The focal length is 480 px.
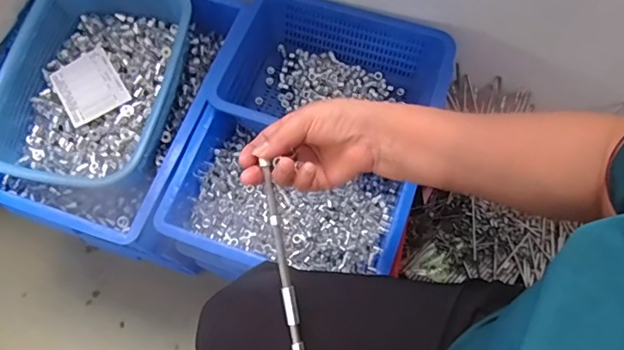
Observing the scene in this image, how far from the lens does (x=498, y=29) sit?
71.9 cm

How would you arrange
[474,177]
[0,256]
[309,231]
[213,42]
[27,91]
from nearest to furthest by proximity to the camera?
[474,177], [309,231], [27,91], [213,42], [0,256]

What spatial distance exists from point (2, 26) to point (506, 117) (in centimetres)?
69.6

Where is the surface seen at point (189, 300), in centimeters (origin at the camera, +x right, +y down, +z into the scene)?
(-23.0, 23.6, 89.2)

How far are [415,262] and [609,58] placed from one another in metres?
0.413

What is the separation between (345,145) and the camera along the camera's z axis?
43.0 cm

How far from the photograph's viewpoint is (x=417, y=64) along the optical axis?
74.6 centimetres

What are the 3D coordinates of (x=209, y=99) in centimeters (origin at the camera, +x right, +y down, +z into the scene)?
(-13.9, -10.3, 64.9)

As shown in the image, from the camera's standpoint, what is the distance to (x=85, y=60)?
0.732 metres

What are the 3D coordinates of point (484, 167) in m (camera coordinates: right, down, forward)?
(0.144, -0.006, 0.403)

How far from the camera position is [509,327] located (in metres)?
0.275

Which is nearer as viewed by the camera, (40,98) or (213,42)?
(40,98)

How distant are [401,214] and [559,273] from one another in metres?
0.385

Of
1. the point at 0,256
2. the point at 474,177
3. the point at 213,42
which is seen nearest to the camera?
the point at 474,177

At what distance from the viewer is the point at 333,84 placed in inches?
30.06

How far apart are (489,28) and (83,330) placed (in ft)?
2.821

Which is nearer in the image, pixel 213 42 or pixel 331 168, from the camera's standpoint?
pixel 331 168

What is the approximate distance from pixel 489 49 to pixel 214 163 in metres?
0.462

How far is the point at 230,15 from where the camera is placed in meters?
0.795

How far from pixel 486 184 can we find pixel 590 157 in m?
0.078

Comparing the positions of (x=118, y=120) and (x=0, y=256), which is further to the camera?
(x=0, y=256)

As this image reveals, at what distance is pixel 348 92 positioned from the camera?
76.3 centimetres

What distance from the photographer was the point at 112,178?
0.637 m
